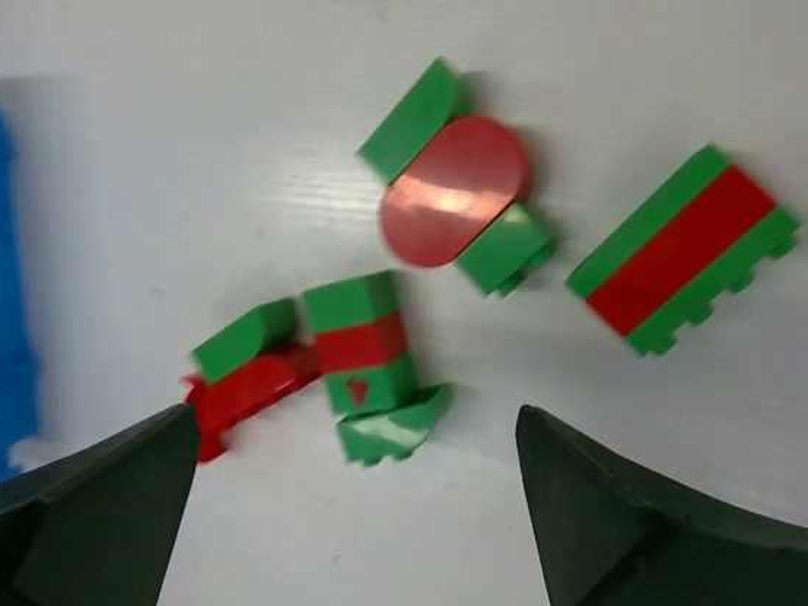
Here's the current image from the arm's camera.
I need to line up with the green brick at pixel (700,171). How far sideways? 4.3 in to the right
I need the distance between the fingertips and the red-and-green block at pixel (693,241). 5.1 in
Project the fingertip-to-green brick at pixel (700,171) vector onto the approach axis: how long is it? 3.2 in
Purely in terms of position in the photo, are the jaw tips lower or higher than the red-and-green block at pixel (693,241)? lower
